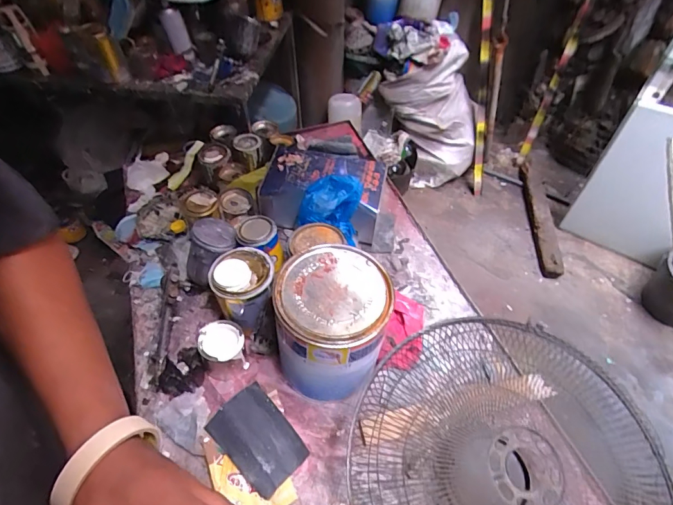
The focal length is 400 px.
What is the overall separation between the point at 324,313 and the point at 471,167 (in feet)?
5.823

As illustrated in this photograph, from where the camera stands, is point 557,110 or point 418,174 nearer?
point 418,174

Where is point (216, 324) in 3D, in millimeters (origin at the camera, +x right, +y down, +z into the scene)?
(-199, 120, 665)

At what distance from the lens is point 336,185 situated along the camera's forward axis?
0.757 meters

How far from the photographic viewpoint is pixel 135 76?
1220 mm

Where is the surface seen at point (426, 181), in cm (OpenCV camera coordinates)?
(46.3, -36.4, 205.5)

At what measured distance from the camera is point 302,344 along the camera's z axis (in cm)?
50.1

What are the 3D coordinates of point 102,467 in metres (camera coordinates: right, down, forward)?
(-0.178, 0.164, 0.305)

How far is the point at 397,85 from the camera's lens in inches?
68.56

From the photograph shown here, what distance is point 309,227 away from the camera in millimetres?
716

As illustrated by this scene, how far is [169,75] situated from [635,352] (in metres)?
1.909

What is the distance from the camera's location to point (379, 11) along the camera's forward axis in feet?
6.091

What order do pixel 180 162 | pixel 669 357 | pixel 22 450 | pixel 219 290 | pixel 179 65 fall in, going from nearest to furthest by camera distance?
pixel 22 450
pixel 219 290
pixel 180 162
pixel 179 65
pixel 669 357

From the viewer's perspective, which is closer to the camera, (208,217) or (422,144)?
(208,217)

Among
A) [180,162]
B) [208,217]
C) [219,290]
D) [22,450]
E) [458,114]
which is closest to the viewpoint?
[22,450]

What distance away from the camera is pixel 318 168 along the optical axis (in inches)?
33.25

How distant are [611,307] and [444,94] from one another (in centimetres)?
115.4

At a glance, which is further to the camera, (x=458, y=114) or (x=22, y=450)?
(x=458, y=114)

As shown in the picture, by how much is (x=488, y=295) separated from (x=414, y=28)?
1166 millimetres

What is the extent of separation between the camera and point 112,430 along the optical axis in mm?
322

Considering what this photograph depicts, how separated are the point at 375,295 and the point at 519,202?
5.789 ft

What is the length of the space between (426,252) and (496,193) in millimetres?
1391

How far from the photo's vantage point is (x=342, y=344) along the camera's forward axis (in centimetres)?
49.0
